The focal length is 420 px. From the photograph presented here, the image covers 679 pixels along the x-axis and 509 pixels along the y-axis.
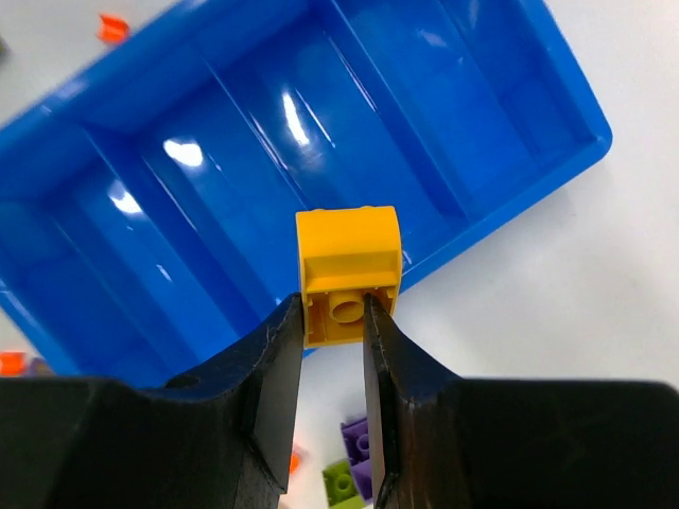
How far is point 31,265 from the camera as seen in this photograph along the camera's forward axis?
259mm

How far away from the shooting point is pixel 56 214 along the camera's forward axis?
30.5 centimetres

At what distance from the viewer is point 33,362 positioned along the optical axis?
0.32m

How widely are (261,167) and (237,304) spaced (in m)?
0.10

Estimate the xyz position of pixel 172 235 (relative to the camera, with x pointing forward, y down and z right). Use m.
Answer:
(0.278, -0.011, -0.117)

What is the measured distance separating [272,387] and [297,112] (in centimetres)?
25.3

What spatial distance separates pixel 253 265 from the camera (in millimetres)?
318

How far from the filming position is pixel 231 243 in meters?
0.32

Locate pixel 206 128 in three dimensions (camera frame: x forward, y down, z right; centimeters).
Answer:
(30.3, -9.0, -10.4)

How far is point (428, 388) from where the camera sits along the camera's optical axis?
71mm

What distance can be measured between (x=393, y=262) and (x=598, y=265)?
27.9 cm

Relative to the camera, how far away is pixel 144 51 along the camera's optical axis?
221mm

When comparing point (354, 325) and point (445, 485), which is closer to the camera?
point (445, 485)

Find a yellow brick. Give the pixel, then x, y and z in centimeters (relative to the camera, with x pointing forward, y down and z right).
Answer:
[348,270], at (13.2, 0.6, 0.0)

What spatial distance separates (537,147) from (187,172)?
256mm

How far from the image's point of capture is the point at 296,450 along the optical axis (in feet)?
1.13

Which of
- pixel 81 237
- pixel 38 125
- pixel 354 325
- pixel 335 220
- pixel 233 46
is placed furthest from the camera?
pixel 81 237

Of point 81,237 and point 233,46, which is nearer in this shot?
point 233,46
